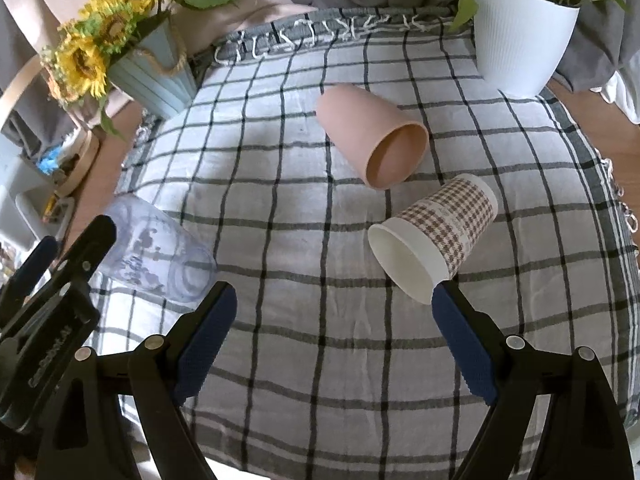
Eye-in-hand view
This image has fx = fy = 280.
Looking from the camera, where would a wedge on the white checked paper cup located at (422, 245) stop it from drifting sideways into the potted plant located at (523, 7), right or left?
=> right
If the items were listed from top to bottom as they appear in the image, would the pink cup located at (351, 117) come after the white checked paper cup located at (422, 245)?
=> no
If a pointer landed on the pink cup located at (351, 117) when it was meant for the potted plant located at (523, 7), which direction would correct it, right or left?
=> right
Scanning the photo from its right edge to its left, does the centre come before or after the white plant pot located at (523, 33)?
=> after
